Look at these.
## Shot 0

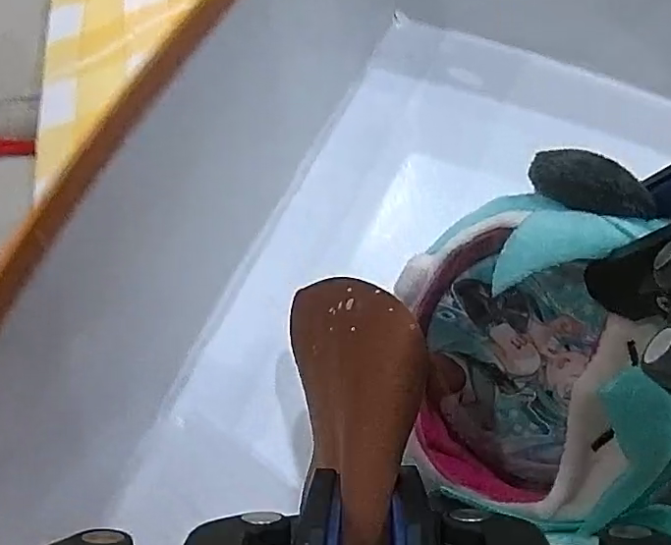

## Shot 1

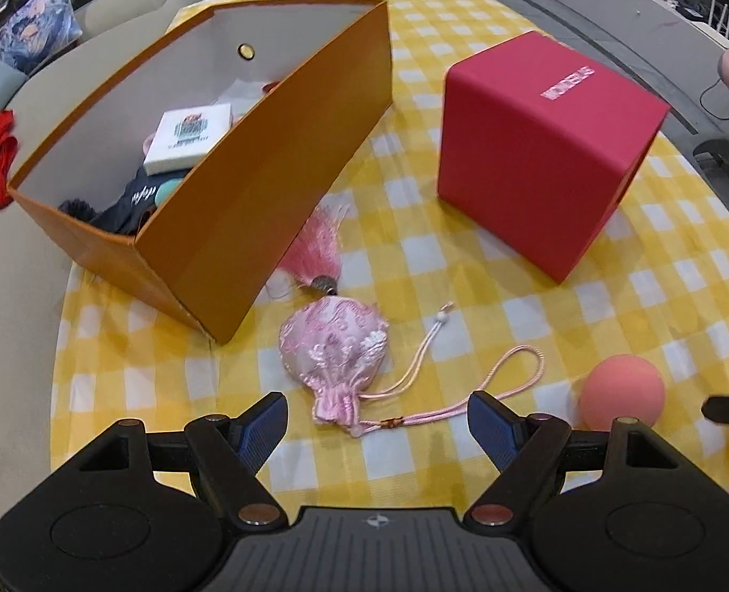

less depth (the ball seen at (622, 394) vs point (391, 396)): The ball seen at (622, 394).
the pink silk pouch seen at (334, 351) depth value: 20.9 centimetres.
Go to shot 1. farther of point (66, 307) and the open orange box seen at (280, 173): Point (66, 307).
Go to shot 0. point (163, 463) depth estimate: 23.8 centimetres.
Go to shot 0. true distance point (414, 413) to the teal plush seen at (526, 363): 5.5 centimetres.
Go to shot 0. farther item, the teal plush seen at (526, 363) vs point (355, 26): Point (355, 26).
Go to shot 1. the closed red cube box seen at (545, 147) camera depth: 18.2 centimetres.
